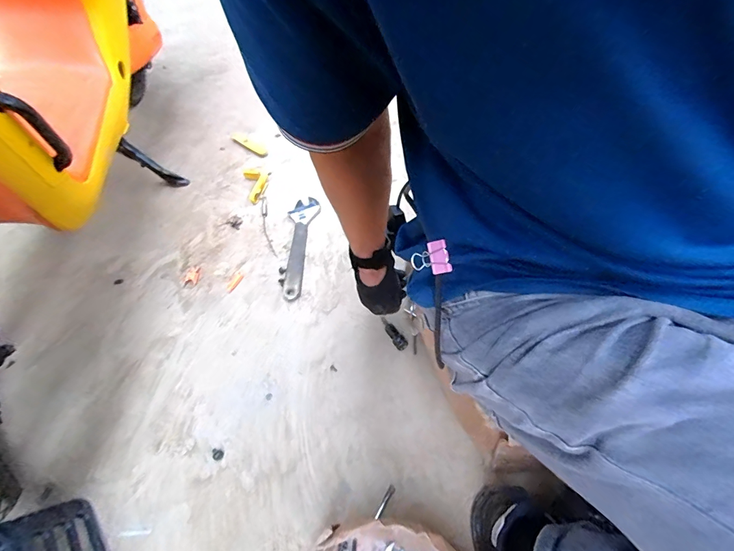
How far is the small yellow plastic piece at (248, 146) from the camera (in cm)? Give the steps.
Opposite edges: (232, 134), (268, 154)
Actual span parallel to the image plane ≈ 11.9 cm
Apparent span = sqrt((268 - 232)^2 + (154 - 134)^2) = 41 px
Focal length ≈ 370 px
Distance = focal length * actual span / apparent span = 370 * 11.9 / 41 = 107.4 cm
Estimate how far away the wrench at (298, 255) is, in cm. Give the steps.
Opposite edges: (309, 197), (285, 300)
Actual span parallel to the image plane ≈ 23.5 cm
Apparent span = sqrt((309 - 285)^2 + (300 - 197)^2) = 106 px
Distance = focal length * actual span / apparent span = 370 * 23.5 / 106 = 82.0 cm
